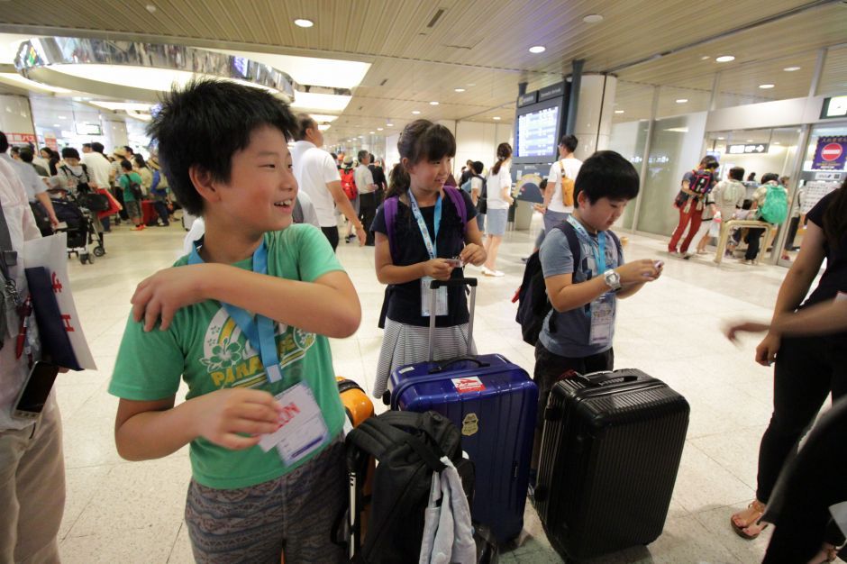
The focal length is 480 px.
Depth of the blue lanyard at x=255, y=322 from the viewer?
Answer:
0.82 m
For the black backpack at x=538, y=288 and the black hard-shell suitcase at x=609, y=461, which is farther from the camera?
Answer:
the black backpack
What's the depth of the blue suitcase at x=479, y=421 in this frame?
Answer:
1.35 m
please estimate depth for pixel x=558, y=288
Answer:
1.43 m
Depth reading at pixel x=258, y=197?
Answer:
0.79 m
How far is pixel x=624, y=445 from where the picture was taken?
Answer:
1.36 m
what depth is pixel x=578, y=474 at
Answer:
1.38 m
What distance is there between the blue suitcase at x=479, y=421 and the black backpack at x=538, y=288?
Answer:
0.50 m
